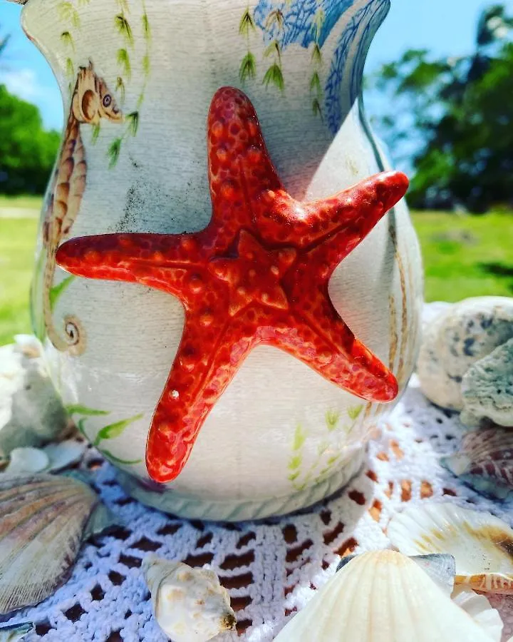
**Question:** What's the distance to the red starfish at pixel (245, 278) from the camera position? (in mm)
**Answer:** 210 millimetres.

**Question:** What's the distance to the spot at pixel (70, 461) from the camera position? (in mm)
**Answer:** 292 millimetres.

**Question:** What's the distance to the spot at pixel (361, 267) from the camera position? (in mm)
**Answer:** 229 millimetres.

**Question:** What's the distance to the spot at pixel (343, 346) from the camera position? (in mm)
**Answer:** 216 millimetres.

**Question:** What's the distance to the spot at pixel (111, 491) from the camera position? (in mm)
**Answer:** 279 millimetres.

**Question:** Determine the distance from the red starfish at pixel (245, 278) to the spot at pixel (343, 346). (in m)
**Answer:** 0.032 metres.

